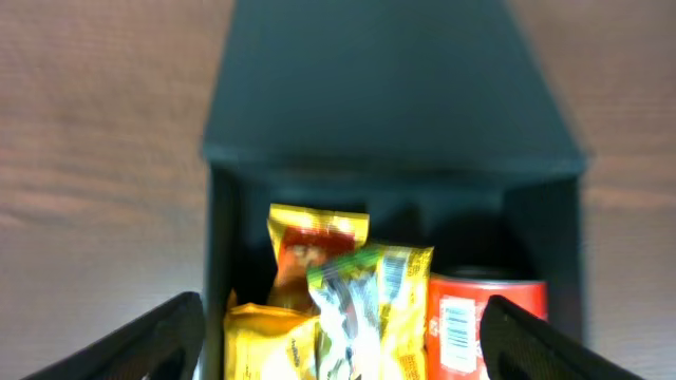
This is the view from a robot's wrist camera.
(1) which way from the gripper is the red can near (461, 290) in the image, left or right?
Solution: Right
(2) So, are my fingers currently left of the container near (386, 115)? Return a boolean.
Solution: True
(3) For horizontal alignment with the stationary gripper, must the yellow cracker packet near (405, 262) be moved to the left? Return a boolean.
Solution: True
